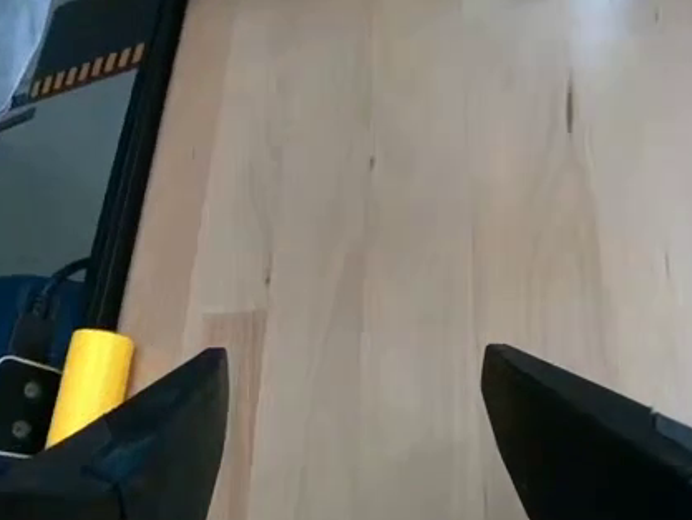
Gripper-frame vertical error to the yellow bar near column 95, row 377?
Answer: down by 2.9 inches
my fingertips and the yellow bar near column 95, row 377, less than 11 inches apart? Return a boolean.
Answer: true
